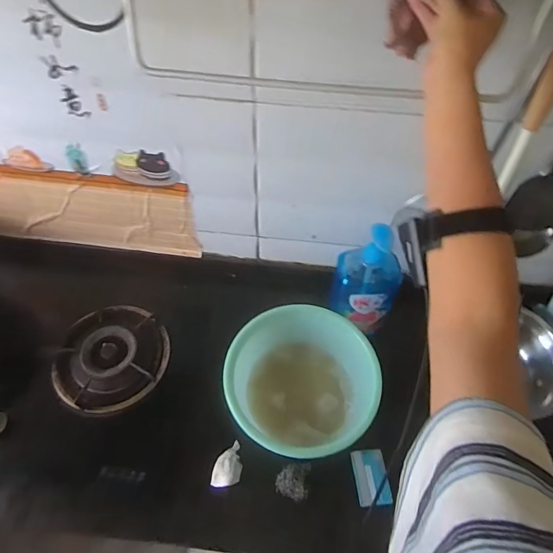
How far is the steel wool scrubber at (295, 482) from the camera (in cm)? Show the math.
Edge pixels: (295, 463), (295, 502)
Real size: about 6.5 cm
Apparent size = 502 - 463 = 39 px
Focal length: about 420 px
Depth = focal length * real size / apparent size = 420 * 6.5 / 39 = 70.0 cm
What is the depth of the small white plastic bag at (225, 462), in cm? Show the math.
Edge pixels: (236, 440), (224, 488)
Real size: about 8.5 cm
Apparent size = sqrt((236 - 224)^2 + (488 - 440)^2) = 49 px
Depth = focal length * real size / apparent size = 420 * 8.5 / 49 = 72.9 cm
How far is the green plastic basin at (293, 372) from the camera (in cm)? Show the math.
Edge pixels: (222, 381), (382, 381)
Real size: about 28.6 cm
Apparent size = 382 - 222 = 160 px
Depth = focal length * real size / apparent size = 420 * 28.6 / 160 = 75.1 cm
